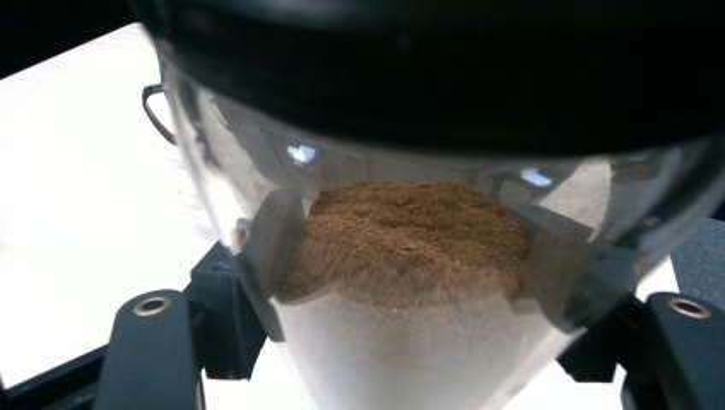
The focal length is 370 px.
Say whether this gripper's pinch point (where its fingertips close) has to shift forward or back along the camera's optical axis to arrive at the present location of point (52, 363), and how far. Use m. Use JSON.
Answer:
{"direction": "forward", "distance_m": 0.111}

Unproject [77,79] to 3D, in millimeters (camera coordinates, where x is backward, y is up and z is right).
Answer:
(-486, 165, -374)

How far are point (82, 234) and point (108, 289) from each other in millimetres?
67

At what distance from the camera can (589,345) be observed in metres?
0.073

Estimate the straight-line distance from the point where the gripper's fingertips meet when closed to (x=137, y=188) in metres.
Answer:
0.308

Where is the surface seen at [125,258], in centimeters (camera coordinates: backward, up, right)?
(-27.9, -4.1, -17.8)

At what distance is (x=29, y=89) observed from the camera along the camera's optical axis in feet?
1.533

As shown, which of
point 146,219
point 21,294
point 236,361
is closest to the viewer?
point 236,361

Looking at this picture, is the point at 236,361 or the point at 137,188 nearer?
the point at 236,361

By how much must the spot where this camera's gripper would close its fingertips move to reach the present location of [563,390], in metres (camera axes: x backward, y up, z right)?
(-0.104, -0.103, 0.110)

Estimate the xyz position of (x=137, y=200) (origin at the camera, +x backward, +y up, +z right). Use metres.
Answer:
(-0.323, 0.003, -0.196)

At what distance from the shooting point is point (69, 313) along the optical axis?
24.7 centimetres

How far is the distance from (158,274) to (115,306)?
0.033 m

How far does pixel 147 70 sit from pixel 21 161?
7.88 inches

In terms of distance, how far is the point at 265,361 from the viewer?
0.760 ft

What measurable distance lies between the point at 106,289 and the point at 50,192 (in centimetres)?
14.1

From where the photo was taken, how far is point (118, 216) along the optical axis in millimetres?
311

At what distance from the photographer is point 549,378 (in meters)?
0.223

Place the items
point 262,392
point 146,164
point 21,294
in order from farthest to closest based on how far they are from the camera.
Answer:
point 146,164
point 21,294
point 262,392

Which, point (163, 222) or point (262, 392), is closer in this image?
point (262, 392)

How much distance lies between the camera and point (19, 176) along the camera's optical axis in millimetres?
348

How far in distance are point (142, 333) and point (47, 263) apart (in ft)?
0.970

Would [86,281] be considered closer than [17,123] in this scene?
Yes

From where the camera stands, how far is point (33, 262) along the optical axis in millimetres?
276

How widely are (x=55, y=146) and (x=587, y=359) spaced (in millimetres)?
485

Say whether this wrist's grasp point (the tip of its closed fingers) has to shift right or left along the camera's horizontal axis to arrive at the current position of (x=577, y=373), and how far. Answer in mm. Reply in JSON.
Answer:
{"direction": "right", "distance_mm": 34}

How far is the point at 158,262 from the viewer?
0.278m
